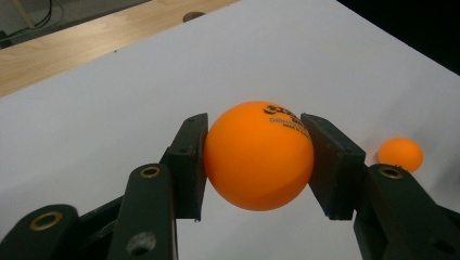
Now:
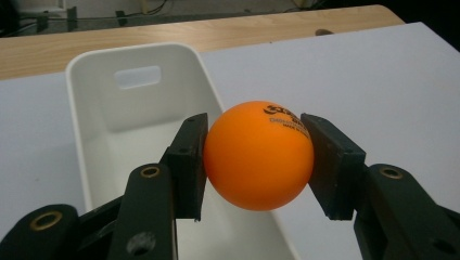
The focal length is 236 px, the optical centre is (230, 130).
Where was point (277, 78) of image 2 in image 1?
[124, 98]
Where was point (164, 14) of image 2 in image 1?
[56, 23]
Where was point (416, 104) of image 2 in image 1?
[299, 78]
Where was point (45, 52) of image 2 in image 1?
out of view
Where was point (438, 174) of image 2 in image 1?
hidden
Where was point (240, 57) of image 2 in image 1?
[72, 84]
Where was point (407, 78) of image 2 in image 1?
[288, 48]
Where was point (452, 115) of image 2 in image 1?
[338, 78]
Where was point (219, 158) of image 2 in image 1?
moved
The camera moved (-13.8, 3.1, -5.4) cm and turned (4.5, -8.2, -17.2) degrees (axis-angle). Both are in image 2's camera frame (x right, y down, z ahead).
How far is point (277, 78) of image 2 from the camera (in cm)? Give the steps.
Match in image 1: (124, 98)
Lens distortion: small
Corrected for the turn = (124, 98) rotated by (-4.5, 8.2, 17.2) degrees = (173, 94)
Parallax in x = 173 - 277 = -104 px
Pixels from centre = 173 - 230 = -57 px
Depth = (focal length · move right - pixels from centre · move ahead) / parallax = (236 · (-13.8) - (-57) · (-5.4)) / (-104) = (-3256.8 - 307.8) / (-104) = -3564.6 / (-104) = 34.3 cm
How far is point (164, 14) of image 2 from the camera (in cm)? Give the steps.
Match in image 1: (56, 23)
Lens distortion: small
Corrected for the turn = (56, 23) rotated by (-4.5, 8.2, 17.2) degrees = (139, 15)
Parallax in x = 139 - 164 = -25 px
Pixels from centre = 139 - 230 = -91 px
Depth = (focal length · move right - pixels from centre · move ahead) / parallax = (236 · (-13.8) - (-91) · (-5.4)) / (-25) = (-3256.8 - 491.4) / (-25) = -3748.2 / (-25) = 149.9 cm
